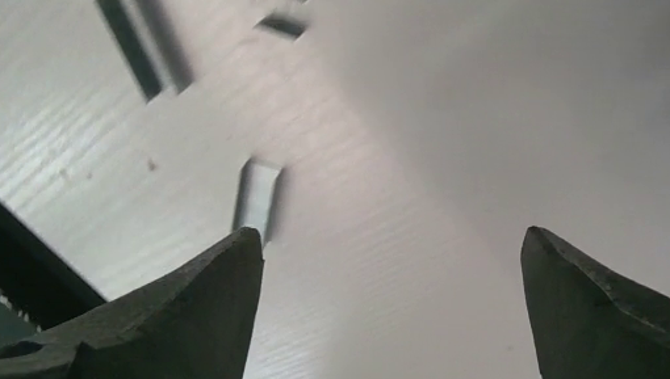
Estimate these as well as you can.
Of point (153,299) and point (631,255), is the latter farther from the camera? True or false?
true
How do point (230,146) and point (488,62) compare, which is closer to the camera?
point (488,62)
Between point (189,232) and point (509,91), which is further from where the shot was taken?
point (189,232)
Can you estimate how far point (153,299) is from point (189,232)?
130 millimeters
